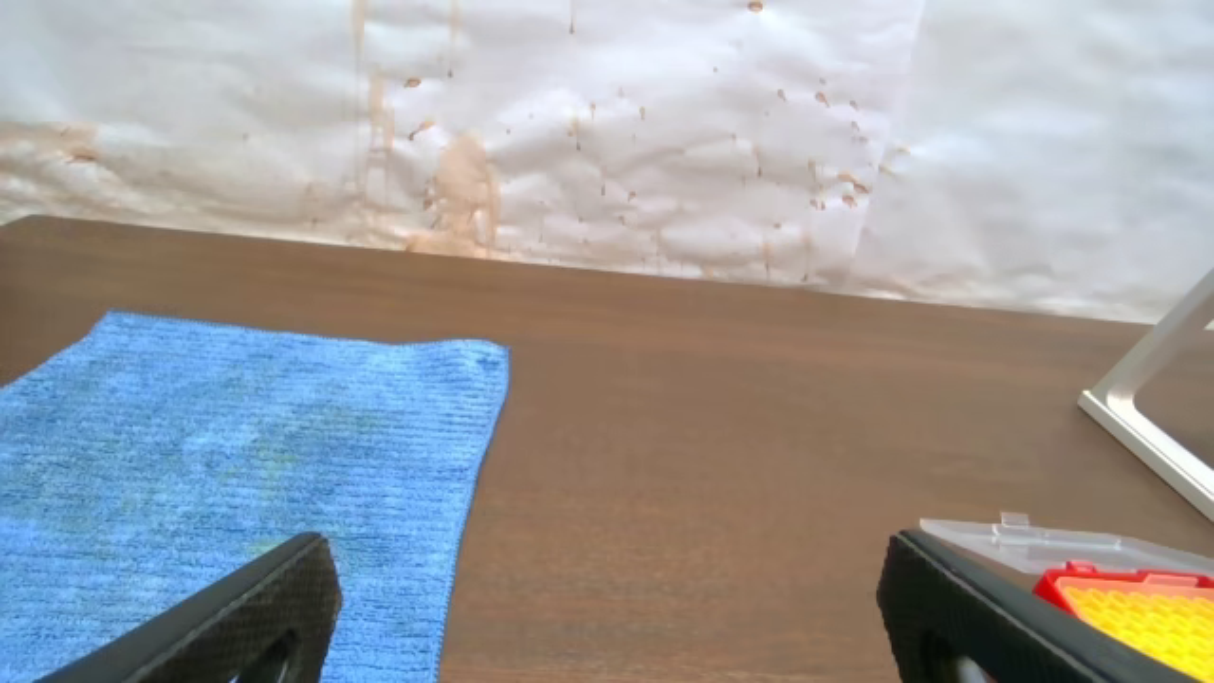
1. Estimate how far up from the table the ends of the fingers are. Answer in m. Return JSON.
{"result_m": 0.170}
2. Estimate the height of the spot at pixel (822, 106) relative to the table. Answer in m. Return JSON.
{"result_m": 0.174}
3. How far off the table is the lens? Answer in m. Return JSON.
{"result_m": 0.250}
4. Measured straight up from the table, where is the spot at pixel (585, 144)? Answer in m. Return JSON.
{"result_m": 0.118}
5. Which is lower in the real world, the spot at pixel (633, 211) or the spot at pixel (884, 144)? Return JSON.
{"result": "spot at pixel (633, 211)"}
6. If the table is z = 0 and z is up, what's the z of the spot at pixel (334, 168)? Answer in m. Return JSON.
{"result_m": 0.071}
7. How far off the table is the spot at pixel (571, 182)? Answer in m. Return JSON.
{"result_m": 0.082}
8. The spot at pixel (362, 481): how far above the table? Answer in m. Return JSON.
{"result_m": 0.000}
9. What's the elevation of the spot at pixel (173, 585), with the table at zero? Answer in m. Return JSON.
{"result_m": 0.000}
